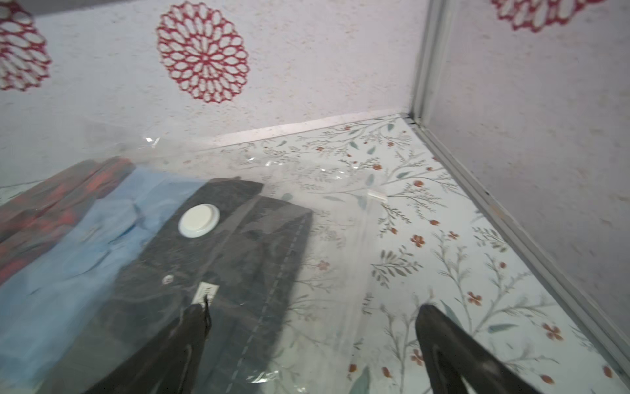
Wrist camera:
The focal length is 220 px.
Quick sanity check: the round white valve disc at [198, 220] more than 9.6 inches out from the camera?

Yep.

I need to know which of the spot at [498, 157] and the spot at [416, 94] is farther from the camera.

The spot at [416, 94].

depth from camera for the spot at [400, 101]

21.7 inches.

